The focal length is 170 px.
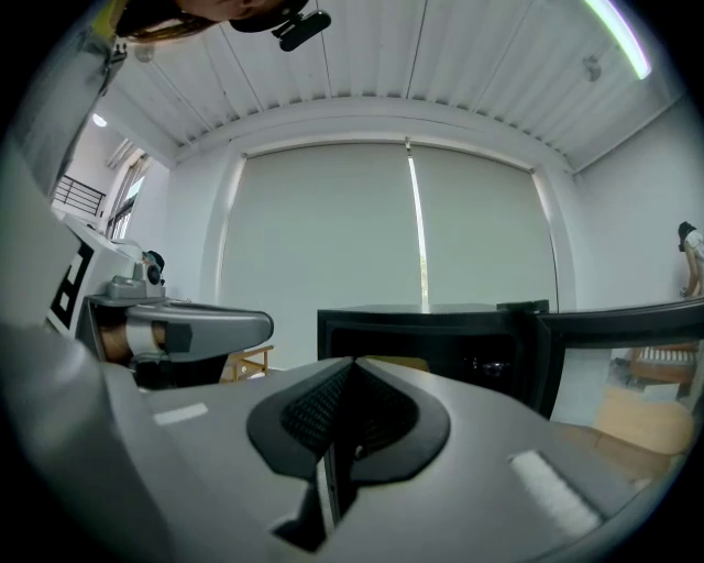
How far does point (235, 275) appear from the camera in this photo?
1278 mm

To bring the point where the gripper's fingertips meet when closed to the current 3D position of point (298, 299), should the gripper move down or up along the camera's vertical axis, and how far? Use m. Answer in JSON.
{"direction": "down", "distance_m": 0.119}

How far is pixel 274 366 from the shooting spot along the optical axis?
1.19 meters

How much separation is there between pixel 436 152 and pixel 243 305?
2.31 m

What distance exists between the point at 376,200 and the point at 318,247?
0.62m

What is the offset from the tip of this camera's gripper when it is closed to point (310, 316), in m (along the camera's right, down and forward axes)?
(-0.320, 0.242, 1.111)

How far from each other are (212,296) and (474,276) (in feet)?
7.31

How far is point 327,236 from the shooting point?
1271 mm

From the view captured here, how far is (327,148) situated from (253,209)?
91.5cm

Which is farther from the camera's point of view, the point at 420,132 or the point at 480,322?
the point at 420,132

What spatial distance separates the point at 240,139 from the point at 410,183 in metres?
1.80

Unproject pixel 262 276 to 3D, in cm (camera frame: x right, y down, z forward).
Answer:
(-75.3, -0.6, 126.4)

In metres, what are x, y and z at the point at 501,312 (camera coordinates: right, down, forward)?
(0.214, 0.052, 0.192)

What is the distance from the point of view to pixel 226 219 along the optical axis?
51.70 inches

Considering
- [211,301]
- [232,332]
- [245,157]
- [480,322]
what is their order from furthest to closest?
1. [245,157]
2. [211,301]
3. [480,322]
4. [232,332]

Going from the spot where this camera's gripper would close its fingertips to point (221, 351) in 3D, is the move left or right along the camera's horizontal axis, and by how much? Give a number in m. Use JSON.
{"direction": "left", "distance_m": 0.084}

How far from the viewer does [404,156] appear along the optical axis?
133.0 cm

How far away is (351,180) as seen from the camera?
1318 millimetres

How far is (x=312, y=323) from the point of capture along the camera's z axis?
1211 millimetres

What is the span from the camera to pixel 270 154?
55.26 inches

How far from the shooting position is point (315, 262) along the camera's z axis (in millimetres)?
1255

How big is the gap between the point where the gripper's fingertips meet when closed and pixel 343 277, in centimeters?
113.1

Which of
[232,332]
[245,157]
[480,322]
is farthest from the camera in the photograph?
[245,157]

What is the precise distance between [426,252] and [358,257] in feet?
1.76

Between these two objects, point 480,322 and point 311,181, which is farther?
point 311,181

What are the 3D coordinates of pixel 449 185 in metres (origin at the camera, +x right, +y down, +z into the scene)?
(0.874, -0.844, 1.283)
